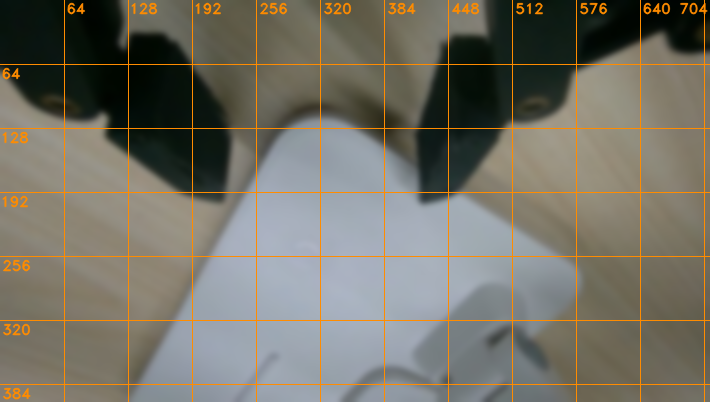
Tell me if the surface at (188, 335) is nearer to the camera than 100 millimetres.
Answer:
nope
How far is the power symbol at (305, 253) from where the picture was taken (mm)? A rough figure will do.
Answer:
114 millimetres
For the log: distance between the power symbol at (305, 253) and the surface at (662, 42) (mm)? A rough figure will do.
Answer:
124 millimetres
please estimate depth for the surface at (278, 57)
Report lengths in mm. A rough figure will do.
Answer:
101 millimetres
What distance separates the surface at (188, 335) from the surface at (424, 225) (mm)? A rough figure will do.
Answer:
103 millimetres
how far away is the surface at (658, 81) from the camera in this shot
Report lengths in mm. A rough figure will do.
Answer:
112 millimetres
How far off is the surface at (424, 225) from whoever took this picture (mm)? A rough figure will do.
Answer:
111 millimetres
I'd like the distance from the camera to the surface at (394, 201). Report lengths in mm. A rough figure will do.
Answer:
104 millimetres
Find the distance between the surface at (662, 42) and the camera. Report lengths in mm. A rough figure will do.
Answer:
107 millimetres
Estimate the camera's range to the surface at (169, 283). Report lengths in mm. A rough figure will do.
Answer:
138 millimetres
